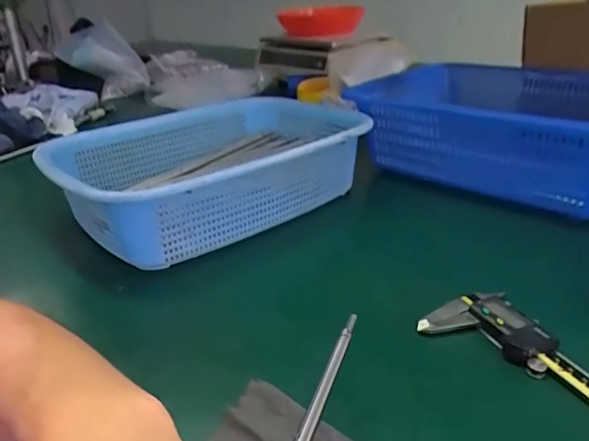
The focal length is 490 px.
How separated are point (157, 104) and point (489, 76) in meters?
0.592

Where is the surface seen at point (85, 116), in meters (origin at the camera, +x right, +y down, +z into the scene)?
(-0.366, -0.182, 0.863)

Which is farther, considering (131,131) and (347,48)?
(347,48)

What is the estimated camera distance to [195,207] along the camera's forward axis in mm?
436

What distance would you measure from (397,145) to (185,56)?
2.062ft

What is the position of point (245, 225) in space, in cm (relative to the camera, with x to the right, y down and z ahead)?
(-4.8, 0.5, 48.7)

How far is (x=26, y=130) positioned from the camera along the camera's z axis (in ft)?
2.526

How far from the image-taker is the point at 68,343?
251 mm

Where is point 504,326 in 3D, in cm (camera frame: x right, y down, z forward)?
(14.5, 7.4, 34.1)

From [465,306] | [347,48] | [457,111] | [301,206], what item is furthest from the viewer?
[347,48]

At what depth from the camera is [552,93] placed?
25.58 inches

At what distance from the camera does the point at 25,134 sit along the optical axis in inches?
30.02

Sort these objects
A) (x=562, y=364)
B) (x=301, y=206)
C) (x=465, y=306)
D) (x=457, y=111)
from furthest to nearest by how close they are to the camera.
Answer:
(x=301, y=206)
(x=457, y=111)
(x=465, y=306)
(x=562, y=364)

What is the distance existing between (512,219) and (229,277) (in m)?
0.306

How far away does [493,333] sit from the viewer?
0.346 meters

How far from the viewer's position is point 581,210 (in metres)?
0.503

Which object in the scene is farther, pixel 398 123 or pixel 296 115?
pixel 296 115

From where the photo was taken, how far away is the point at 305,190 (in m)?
0.519

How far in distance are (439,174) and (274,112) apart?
22.0cm

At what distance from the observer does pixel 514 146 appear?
1.605 feet

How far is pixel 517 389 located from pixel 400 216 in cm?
30.9

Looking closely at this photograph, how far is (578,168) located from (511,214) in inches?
3.25

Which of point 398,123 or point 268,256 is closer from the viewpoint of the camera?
point 268,256
